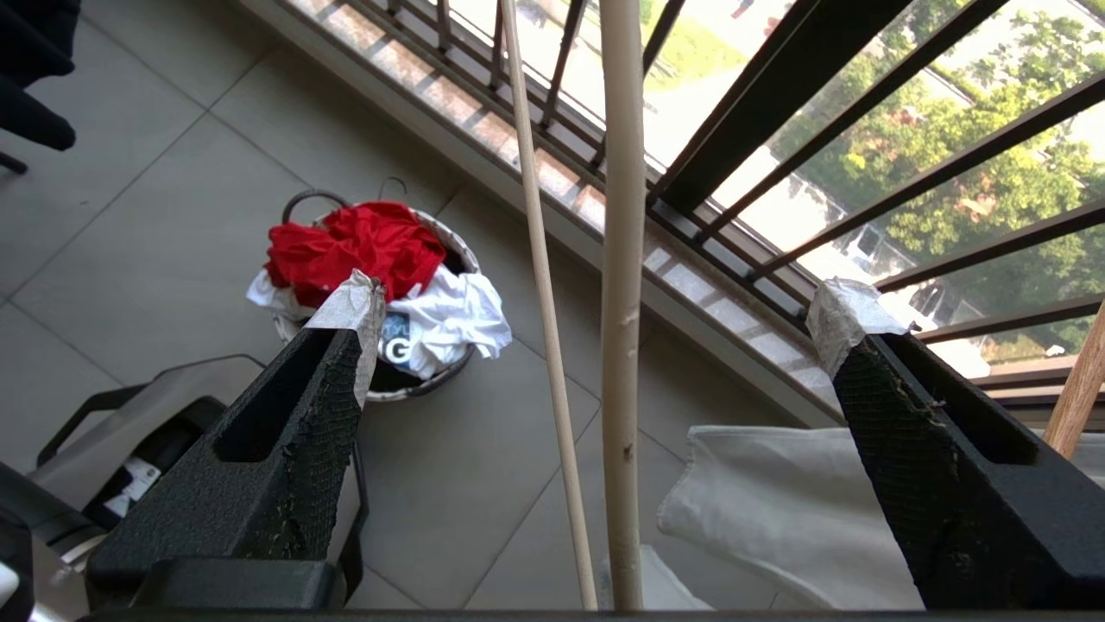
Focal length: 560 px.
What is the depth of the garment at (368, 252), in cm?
93.5
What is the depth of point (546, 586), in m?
1.281
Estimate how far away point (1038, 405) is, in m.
0.926
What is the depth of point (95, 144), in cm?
134.0
